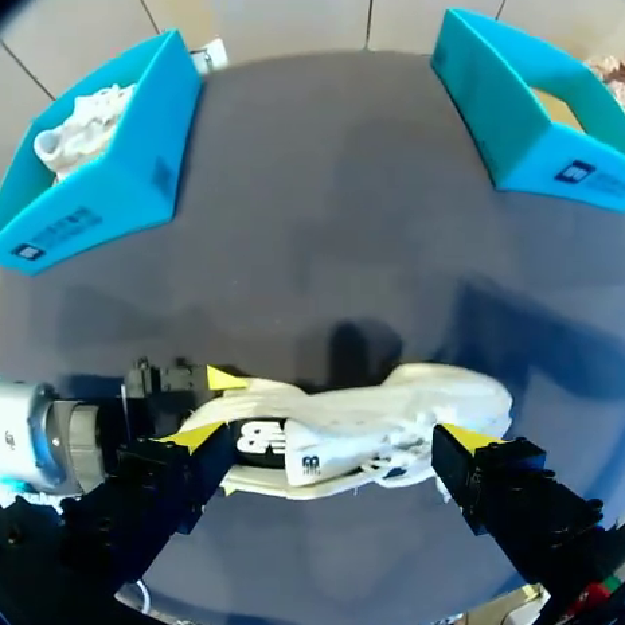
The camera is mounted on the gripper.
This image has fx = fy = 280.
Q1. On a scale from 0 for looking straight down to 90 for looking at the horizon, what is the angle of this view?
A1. 9 degrees

